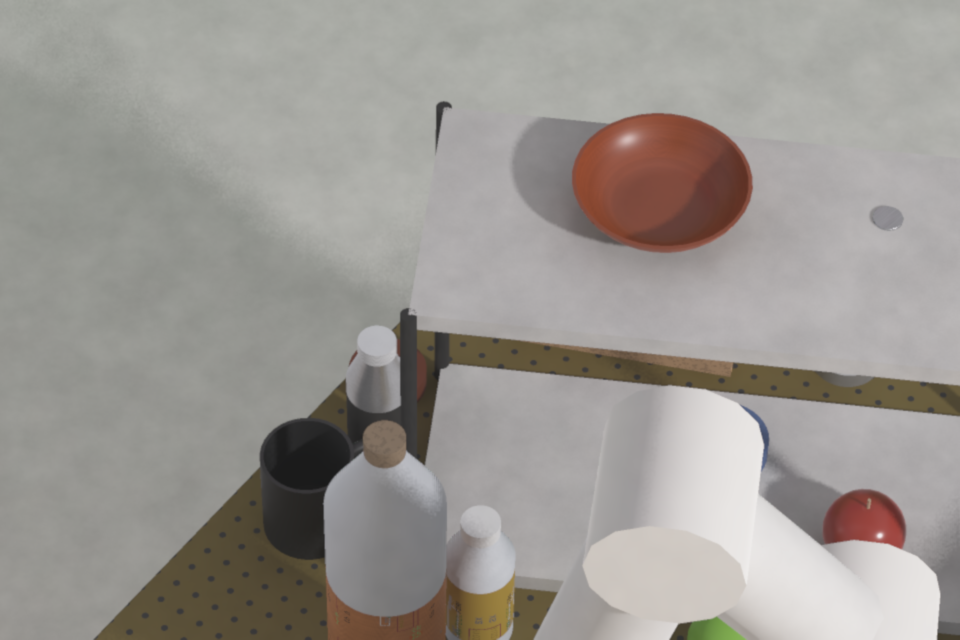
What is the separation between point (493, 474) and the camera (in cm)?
287.1

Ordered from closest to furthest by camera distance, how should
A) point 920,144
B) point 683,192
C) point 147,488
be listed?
point 683,192
point 147,488
point 920,144

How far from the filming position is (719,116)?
13.125 feet

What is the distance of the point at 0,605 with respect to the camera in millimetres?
3576

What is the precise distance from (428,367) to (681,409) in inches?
31.74

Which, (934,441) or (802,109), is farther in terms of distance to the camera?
(802,109)

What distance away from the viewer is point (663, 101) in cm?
401.4

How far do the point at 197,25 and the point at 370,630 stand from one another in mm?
1566

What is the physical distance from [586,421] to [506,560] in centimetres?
22.7

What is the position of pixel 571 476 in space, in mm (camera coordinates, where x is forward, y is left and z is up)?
(2871, -73, -124)

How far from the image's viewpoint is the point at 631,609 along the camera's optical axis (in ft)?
7.163

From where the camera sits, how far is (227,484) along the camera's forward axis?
12.053 feet

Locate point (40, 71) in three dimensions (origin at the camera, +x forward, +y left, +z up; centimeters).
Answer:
(402.9, 48.9, 27.6)

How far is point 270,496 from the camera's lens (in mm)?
2793

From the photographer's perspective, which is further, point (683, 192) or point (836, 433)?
point (836, 433)

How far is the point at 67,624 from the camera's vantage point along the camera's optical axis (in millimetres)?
3563

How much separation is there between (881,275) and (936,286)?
40 millimetres
